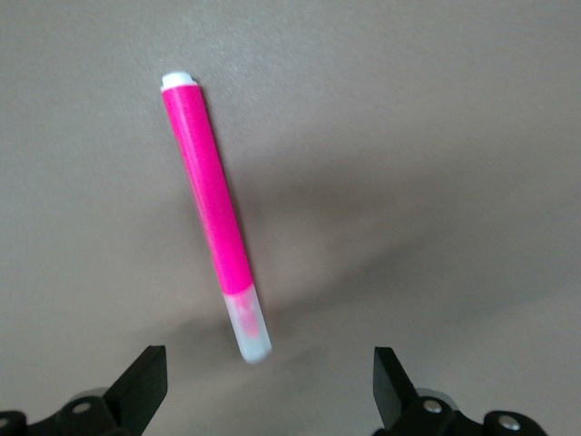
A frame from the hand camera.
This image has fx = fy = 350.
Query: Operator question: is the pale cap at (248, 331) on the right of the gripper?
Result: nope
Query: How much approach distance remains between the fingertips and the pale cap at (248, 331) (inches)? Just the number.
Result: 0.3
